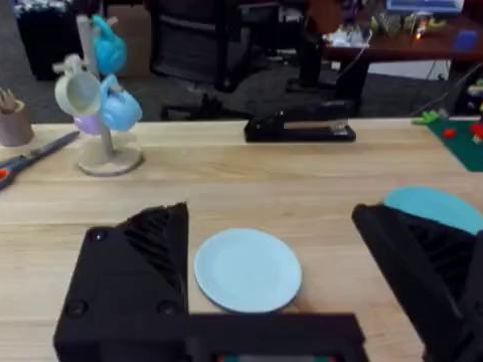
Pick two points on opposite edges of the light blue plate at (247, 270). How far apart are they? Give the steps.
Actual size ~ 11.4 cm
Edges: (194, 270), (301, 270)
Size in pixels = 301 - 194 = 107 px
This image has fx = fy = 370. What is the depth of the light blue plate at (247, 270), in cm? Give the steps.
Depth = focal length * actual size / size in pixels = 370 * 11.4 / 107 = 39.4 cm
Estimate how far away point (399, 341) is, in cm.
33.9
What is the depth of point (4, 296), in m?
0.383
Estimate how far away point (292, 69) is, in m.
3.329
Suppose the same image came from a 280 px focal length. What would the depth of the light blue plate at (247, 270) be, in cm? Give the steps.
Depth = focal length * actual size / size in pixels = 280 * 11.4 / 107 = 29.8 cm
